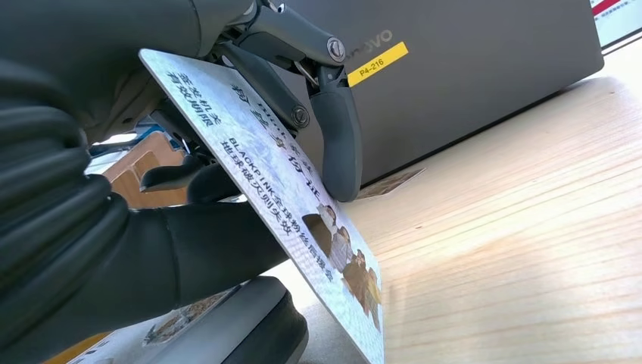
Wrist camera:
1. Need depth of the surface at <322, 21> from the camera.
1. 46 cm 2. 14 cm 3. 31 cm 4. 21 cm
3
